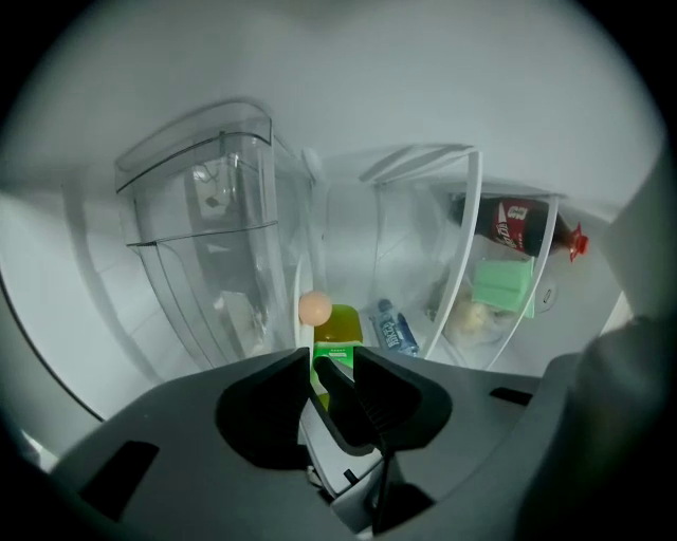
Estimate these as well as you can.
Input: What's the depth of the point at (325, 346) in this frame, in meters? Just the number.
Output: 0.282
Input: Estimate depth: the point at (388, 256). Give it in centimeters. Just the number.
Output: 42.1
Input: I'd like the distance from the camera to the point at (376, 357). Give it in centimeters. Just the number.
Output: 8.3
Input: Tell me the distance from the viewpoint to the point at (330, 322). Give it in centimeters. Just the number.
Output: 34.3
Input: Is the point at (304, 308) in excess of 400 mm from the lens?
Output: nope
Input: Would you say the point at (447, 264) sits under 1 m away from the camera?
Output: yep
